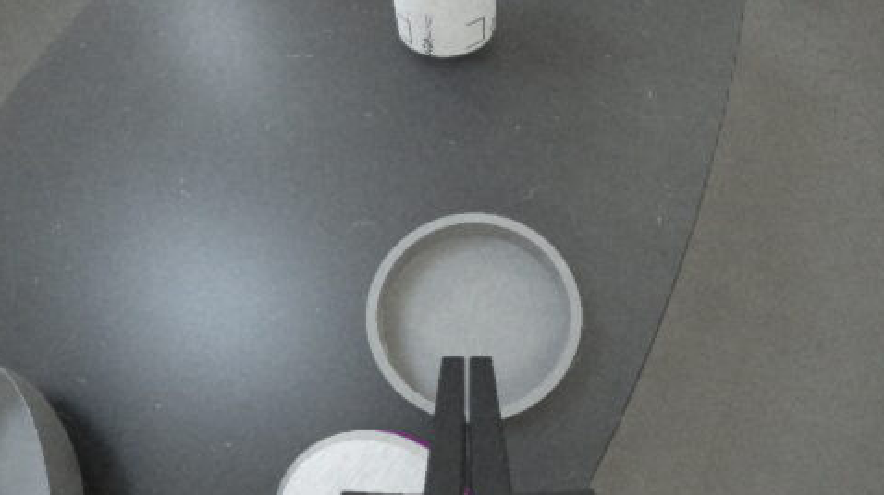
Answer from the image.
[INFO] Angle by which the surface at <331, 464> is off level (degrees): 0 deg
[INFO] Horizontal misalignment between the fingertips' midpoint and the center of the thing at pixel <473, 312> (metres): 0.041 m
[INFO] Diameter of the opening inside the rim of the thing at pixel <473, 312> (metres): 0.088 m
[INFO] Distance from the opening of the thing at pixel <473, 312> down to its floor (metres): 0.015 m
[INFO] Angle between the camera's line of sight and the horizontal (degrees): 68 deg
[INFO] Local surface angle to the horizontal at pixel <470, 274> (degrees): 0 deg
